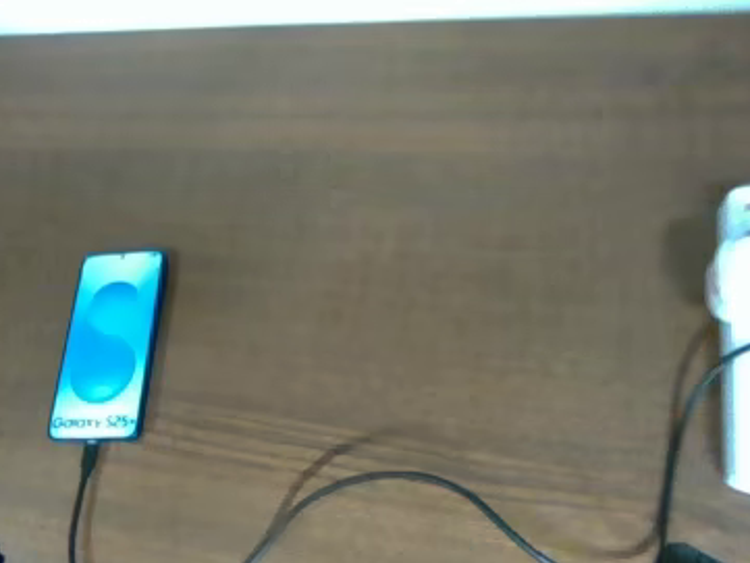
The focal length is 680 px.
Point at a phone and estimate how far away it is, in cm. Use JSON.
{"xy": [121, 277], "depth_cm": 55.3}
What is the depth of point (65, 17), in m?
0.685
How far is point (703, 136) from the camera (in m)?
0.518
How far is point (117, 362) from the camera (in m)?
0.522
